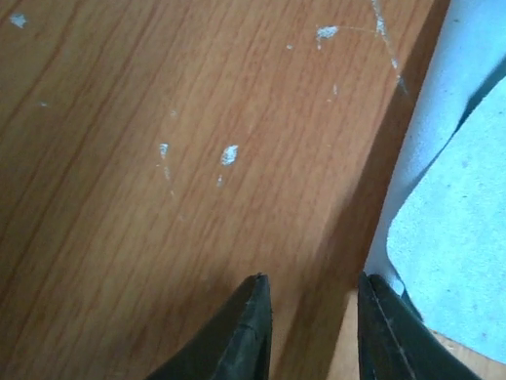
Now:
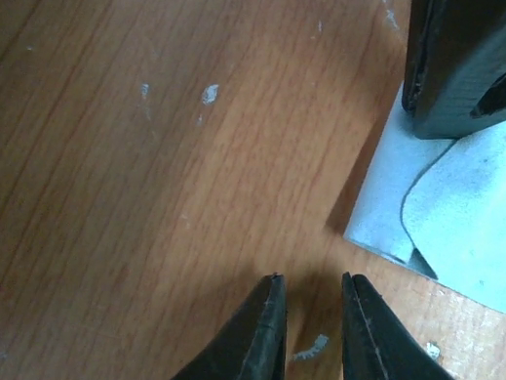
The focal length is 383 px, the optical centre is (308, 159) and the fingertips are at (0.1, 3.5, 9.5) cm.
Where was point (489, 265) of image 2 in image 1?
[490, 318]
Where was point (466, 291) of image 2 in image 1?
[469, 343]
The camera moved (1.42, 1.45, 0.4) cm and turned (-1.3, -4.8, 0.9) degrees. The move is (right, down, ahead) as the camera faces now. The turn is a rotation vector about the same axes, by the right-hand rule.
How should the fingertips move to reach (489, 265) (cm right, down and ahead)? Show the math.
Match in image 1: (490, 318)
Lens distortion: small
With the camera's turn undone = (490, 318) rotated by (1.3, 4.8, -0.9) degrees = (532, 312)
Parallax in y = 312 - 265 = 47 px
Pixels from centre = 312 - 159 = 153 px
Depth = (focal length · move down - pixels from centre · move ahead) / parallax = (383 · 1.45 - 153 · 0.4) / 47 = (555.35 - 61.2) / 47 = 494.15 / 47 = 10.5 cm
Right of the camera = (x - centre x) · depth / focal length = (489 - 308) · 10.5 / 383 = 5.0 cm
Down from the camera = (y - centre y) · depth / focal length = (265 - 159) · 10.5 / 383 = 2.9 cm
From the fingertips = (right, down, depth) - fingertips = (5.0, 2.9, 10.5) - (0.1, 3.5, 9.5) = (4.9, -0.6, 1.0) cm
Between the fingers? maybe
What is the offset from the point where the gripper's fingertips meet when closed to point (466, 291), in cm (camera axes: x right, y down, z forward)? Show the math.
Match in image 1: (469, 343)
Lens distortion: small
With the camera's turn undone = (469, 343) rotated by (1.3, 4.8, -0.9) degrees = (509, 337)
Parallax in y = 337 - 291 = 46 px
Pixels from centre = 337 - 159 = 178 px
Depth = (focal length · move down - pixels from centre · move ahead) / parallax = (383 · 1.45 - 178 · 0.4) / 46 = (555.35 - 71.2) / 46 = 484.15 / 46 = 10.5 cm
Right of the camera = (x - centre x) · depth / focal length = (466 - 308) · 10.5 / 383 = 4.3 cm
Down from the camera = (y - centre y) · depth / focal length = (291 - 159) · 10.5 / 383 = 3.6 cm
From the fingertips = (right, down, depth) - fingertips = (4.3, 3.6, 10.5) - (0.1, 3.5, 9.5) = (4.2, 0.1, 1.0) cm
Between the fingers? maybe
